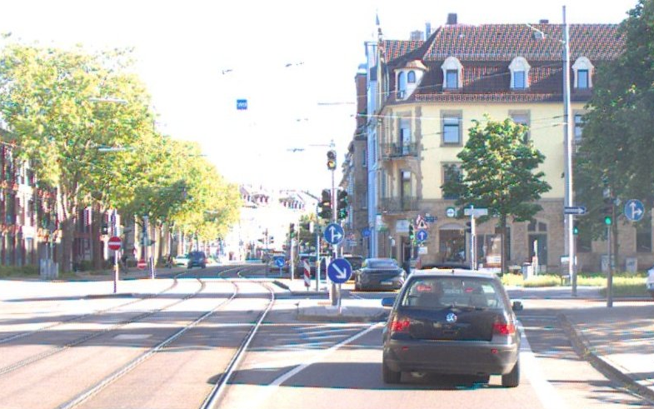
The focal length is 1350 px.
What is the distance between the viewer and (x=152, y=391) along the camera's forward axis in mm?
15436

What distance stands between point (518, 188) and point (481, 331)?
61.4m

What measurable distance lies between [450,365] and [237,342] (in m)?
9.10

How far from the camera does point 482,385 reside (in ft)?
54.3

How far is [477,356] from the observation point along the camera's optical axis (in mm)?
15257

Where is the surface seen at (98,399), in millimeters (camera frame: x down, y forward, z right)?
(2036, 14924, -2489)

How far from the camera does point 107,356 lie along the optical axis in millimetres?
21277

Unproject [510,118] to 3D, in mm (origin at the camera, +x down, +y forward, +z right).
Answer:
(-4749, 77872, 10665)

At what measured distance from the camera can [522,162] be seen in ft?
254

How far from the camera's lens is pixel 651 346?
22.0 meters

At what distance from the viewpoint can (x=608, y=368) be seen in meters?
19.3

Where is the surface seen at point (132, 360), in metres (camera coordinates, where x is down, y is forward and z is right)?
(2.24, 20.54, -2.93)

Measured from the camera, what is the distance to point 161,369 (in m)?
18.3

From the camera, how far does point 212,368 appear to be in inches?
732

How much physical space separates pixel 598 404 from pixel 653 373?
340 centimetres
